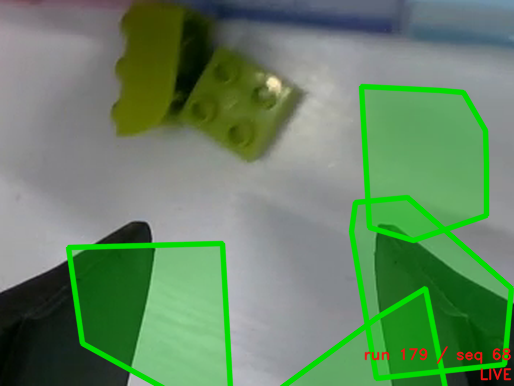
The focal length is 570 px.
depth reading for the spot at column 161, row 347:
10 inches
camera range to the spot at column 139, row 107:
8 inches
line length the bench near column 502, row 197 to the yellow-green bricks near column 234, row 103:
4 inches
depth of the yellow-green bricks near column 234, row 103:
8 inches
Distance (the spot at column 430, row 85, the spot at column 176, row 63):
4 inches
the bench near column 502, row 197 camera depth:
8 inches
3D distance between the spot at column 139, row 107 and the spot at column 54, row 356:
5 inches
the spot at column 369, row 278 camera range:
9 inches
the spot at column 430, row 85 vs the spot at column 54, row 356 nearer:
the spot at column 54, row 356
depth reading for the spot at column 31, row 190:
10 inches
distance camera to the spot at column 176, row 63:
8 inches
